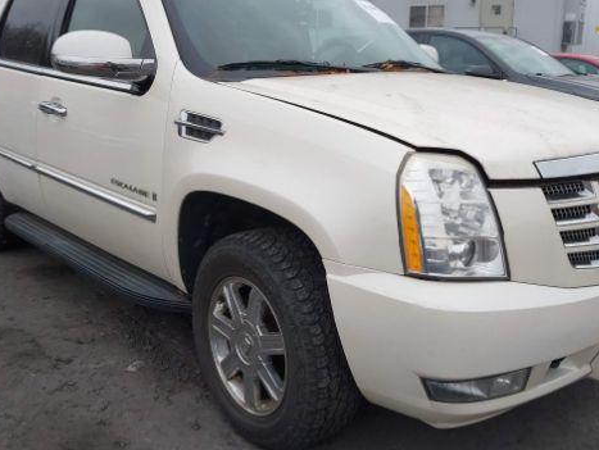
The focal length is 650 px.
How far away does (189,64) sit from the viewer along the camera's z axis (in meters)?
2.68

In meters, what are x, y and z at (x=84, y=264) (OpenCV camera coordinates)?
(-1.08, 0.20, 3.35)

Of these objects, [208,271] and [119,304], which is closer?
[208,271]

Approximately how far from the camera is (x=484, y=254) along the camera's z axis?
6.28 ft

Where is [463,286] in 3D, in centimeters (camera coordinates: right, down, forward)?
(47, 18, 187)

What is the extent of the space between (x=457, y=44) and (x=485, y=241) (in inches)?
240

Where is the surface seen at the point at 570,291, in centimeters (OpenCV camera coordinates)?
(83, 21, 198)

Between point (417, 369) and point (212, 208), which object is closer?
point (417, 369)

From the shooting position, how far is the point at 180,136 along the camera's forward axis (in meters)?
2.61

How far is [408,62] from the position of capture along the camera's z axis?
11.4ft

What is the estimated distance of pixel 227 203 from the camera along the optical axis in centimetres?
263

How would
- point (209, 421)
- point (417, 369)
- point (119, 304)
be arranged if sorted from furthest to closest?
1. point (119, 304)
2. point (209, 421)
3. point (417, 369)

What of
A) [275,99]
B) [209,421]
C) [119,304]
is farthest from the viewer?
[119,304]

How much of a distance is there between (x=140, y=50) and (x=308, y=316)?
1.51m

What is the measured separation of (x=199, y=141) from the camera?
2515 millimetres

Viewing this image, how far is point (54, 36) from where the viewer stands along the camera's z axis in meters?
3.55

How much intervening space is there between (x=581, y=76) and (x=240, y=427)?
7.05 m

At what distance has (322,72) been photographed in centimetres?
290

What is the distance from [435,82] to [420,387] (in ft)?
4.96

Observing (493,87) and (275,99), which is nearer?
(275,99)

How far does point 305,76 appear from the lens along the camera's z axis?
2.77 metres

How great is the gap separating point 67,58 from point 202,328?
1.24m

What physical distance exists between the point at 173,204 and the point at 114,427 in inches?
36.5
